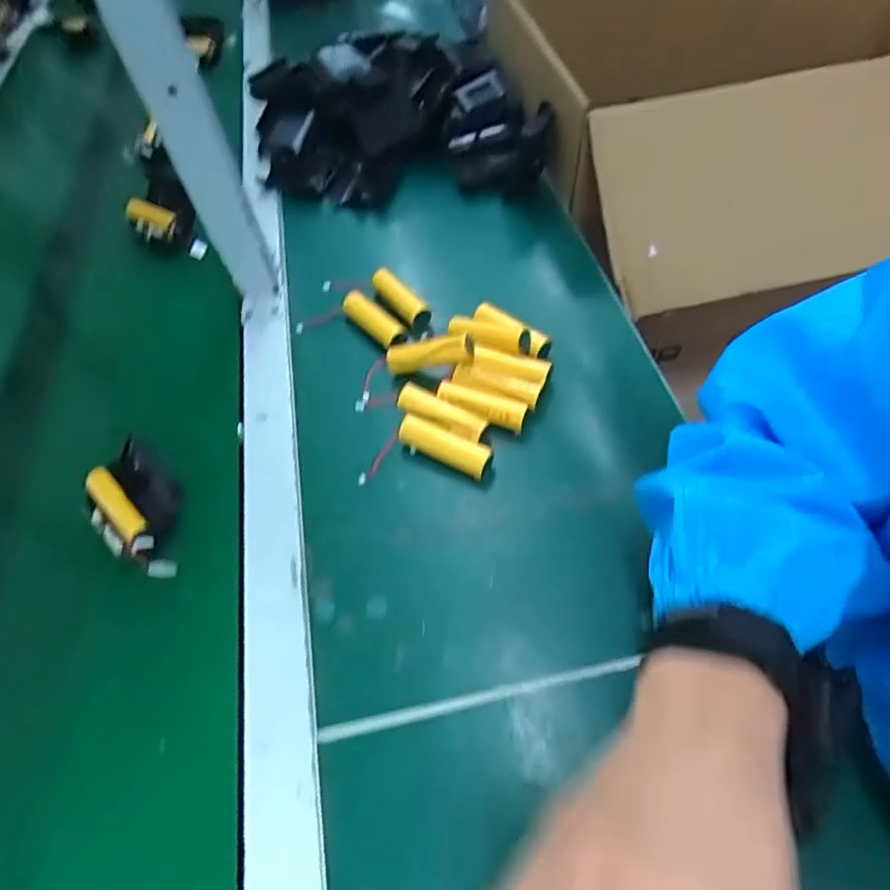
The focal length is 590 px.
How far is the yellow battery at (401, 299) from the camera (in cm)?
53.7
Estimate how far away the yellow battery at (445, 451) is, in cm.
43.8
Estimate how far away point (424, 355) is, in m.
0.47
